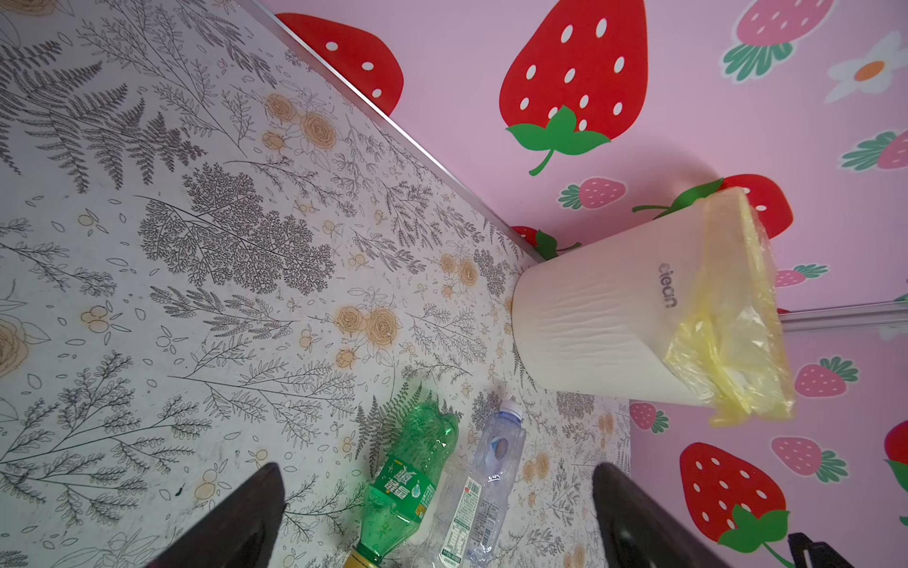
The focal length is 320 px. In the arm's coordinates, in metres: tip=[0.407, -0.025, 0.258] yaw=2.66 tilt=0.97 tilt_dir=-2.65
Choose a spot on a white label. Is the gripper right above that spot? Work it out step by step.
White label: at (458, 533)
Going straight down, the gripper lands at: (254, 429)
Gap right in the image ≈ 0.190 m
Gap up in the image ≈ -0.103 m
Image right, in the arm's axes = (cos(yaw), sin(yaw)) = (cos(2.66), sin(2.66)) = (-0.886, 0.463)
Image up, in the arm's axes = (-sin(yaw), cos(yaw)) = (-0.463, -0.886)
Move = gap right · image right + gap up · image up = 0.190 · (-0.886, 0.463) + (-0.103) · (-0.463, -0.886) = (-0.121, 0.179) m
Target = tip + move = (0.407, -0.025) + (-0.121, 0.179) = (0.286, 0.154) m
Distance to move = √((-0.121)² + 0.179²) = 0.216 m
Lined up (within 0.02 m)? 0.216 ≥ 0.02, so no
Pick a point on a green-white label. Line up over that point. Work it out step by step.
Green-white label: at (402, 482)
Going straight down, the gripper lands at: (254, 429)
Gap right in the image ≈ 0.120 m
Gap up in the image ≈ -0.048 m
Image right, in the arm's axes = (cos(yaw), sin(yaw)) = (cos(2.66), sin(2.66)) = (-0.886, 0.463)
Image up, in the arm's axes = (-sin(yaw), cos(yaw)) = (-0.463, -0.886)
Move = gap right · image right + gap up · image up = 0.120 · (-0.886, 0.463) + (-0.048) · (-0.463, -0.886) = (-0.084, 0.098) m
Target = tip + move = (0.407, -0.025) + (-0.084, 0.098) = (0.323, 0.073) m
Distance to move = √((-0.084)² + 0.098²) = 0.129 m
Already lined up (within 0.02 m)? 0.129 ≥ 0.02, so no
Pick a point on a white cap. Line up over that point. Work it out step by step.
White cap: at (509, 407)
Going straight down, the gripper lands at: (254, 429)
Gap right in the image ≈ 0.311 m
Gap up in the image ≈ 0.010 m
Image right, in the arm's axes = (cos(yaw), sin(yaw)) = (cos(2.66), sin(2.66)) = (-0.886, 0.463)
Image up, in the arm's axes = (-sin(yaw), cos(yaw)) = (-0.463, -0.886)
Move = gap right · image right + gap up · image up = 0.311 · (-0.886, 0.463) + 0.010 · (-0.463, -0.886) = (-0.280, 0.135) m
Target = tip + move = (0.407, -0.025) + (-0.280, 0.135) = (0.127, 0.110) m
Distance to move = √((-0.280)² + 0.135²) = 0.311 m
Already lined up (within 0.02 m)? 0.311 ≥ 0.02, so no
